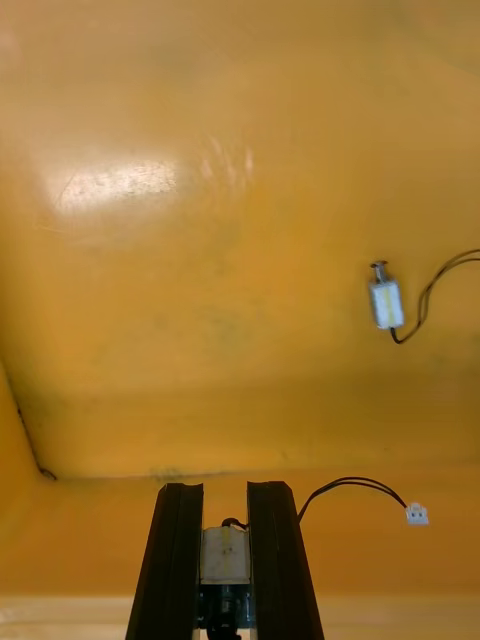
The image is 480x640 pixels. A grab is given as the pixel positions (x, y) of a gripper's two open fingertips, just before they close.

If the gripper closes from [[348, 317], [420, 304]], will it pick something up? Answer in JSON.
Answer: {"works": true}

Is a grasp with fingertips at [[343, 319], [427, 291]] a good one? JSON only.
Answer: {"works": true}

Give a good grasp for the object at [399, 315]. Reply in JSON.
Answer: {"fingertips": [[343, 300], [421, 283]]}

